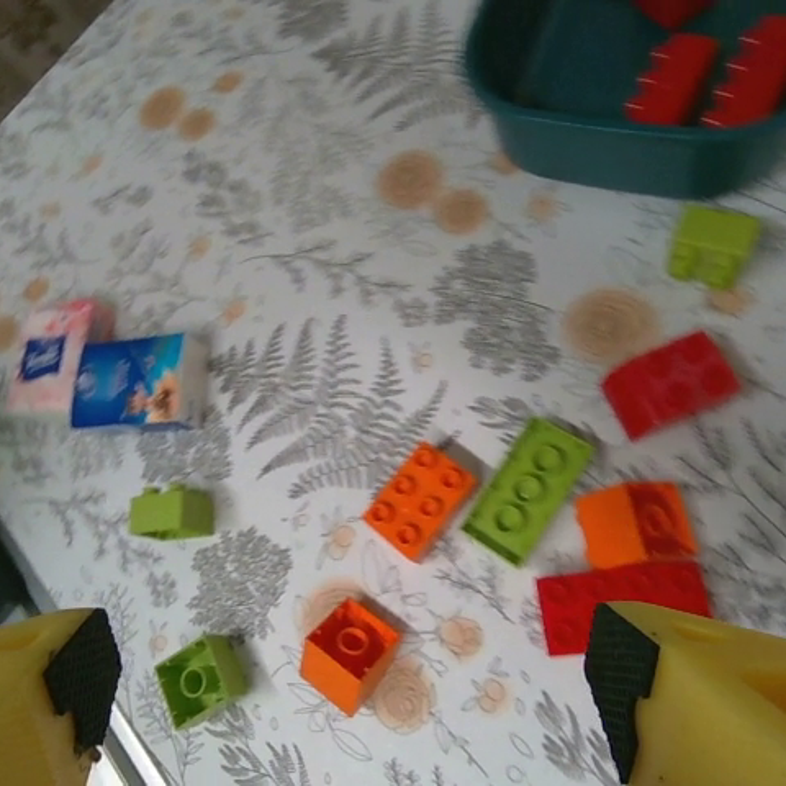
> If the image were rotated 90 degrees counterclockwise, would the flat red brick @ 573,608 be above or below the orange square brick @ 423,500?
above
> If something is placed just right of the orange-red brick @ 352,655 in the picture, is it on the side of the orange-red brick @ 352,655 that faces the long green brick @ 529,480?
yes
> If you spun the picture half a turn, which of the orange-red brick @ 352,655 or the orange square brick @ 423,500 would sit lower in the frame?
the orange square brick
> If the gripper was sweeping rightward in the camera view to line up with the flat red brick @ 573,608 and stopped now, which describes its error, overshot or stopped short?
stopped short
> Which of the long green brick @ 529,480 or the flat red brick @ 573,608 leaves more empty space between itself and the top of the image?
the flat red brick
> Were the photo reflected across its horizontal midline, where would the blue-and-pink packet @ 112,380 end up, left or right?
left
